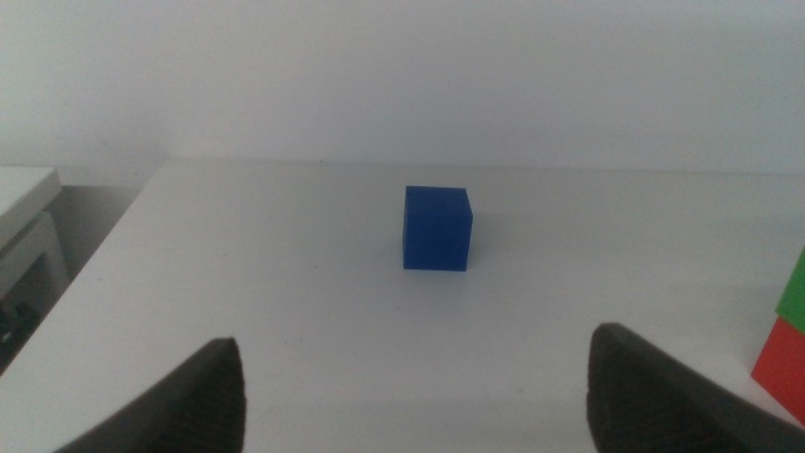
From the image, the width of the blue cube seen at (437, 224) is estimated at 5.1 centimetres.
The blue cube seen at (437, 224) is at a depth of 43.8 centimetres.
